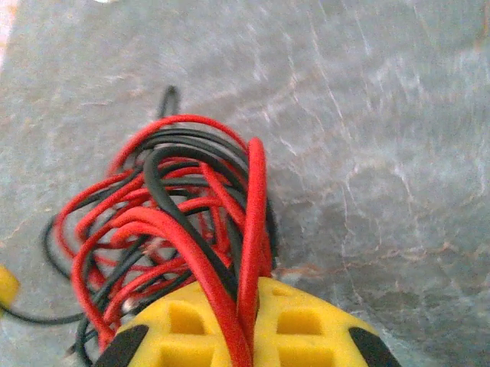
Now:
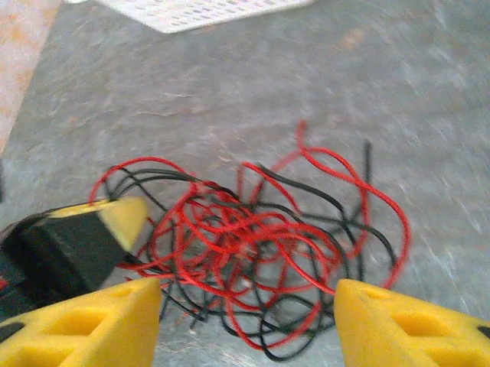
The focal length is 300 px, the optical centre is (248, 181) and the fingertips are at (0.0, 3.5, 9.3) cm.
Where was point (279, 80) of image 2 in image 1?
[224, 36]
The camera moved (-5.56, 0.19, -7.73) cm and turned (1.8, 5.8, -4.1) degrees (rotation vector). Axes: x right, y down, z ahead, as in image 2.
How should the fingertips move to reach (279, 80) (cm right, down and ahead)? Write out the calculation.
Same point in image 1: (224, 36)
Lens distortion: small
With the camera's turn undone = (224, 36) rotated by (-1.8, -5.8, 4.1) degrees = (204, 43)
Parallax in x = 204 - 279 = -75 px
Pixels from centre = 204 - 248 = -44 px
Depth = (focal length * move right - pixels from centre * move ahead) / parallax = (300 * (-5.56) - (-44) * (-7.73)) / (-75) = (-1668 - 340.12) / (-75) = -2008.12 / (-75) = 26.8 cm
Right of the camera = (x - centre x) * depth / focal length = (279 - 248) * 26.8 / 300 = 2.8 cm
Down from the camera = (y - centre y) * depth / focal length = (80 - 181) * 26.8 / 300 = -9.0 cm
From the fingertips = (right, down, depth) - fingertips = (2.8, -9.0, 26.8) - (0.0, 3.5, 9.3) = (2.8, -12.5, 17.5) cm
Would the fingertips close on that exact spot? no
